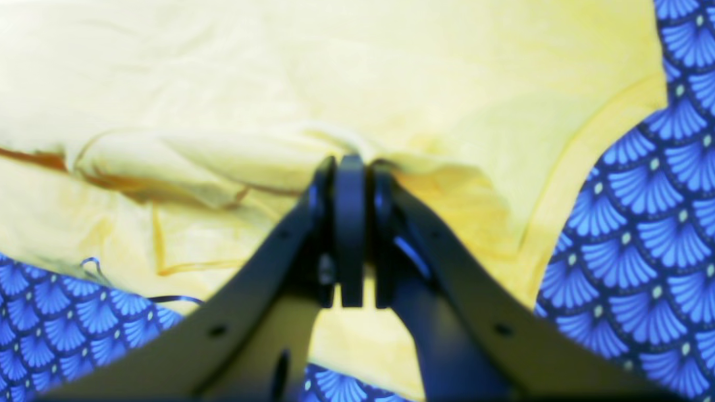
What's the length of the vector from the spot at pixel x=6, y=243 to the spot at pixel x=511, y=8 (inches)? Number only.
14.8
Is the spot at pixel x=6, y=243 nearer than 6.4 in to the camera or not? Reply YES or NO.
NO.
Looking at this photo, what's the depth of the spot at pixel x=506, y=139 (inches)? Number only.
7.8
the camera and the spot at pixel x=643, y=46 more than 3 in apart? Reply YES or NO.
YES.
